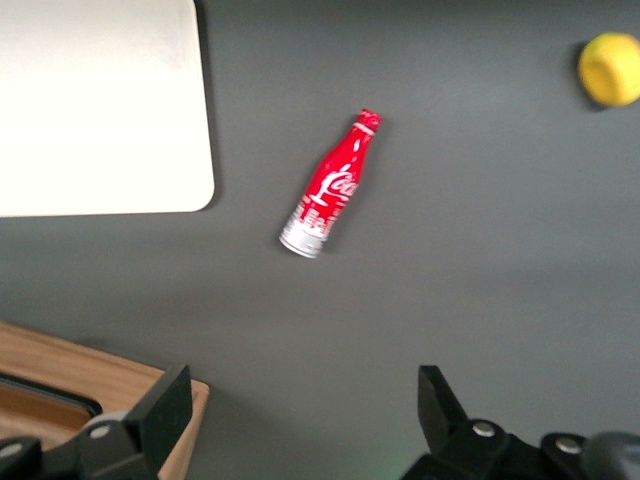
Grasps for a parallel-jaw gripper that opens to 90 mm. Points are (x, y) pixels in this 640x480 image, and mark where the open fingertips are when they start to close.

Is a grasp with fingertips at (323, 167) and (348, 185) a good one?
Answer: No

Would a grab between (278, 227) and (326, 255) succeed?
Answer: No

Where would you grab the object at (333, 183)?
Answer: [[307, 167], [358, 195]]

